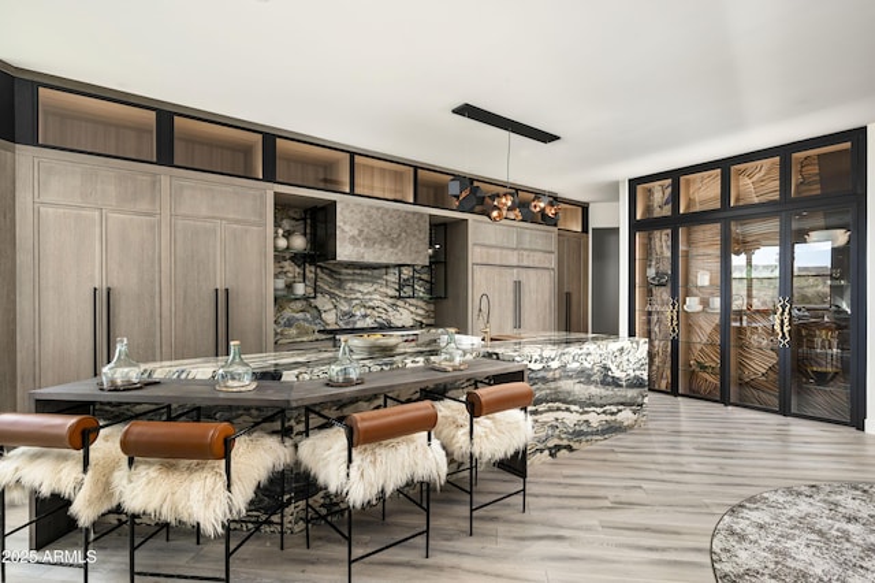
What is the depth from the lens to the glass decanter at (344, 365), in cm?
230.9
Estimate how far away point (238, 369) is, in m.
2.207
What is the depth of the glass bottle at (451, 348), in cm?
275.9
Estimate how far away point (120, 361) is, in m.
2.252
